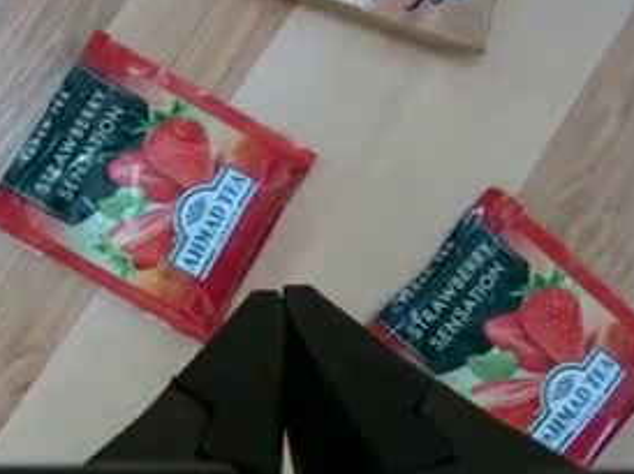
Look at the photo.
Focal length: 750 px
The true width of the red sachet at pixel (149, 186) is 7.5cm.
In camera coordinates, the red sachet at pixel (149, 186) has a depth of 21.9cm.
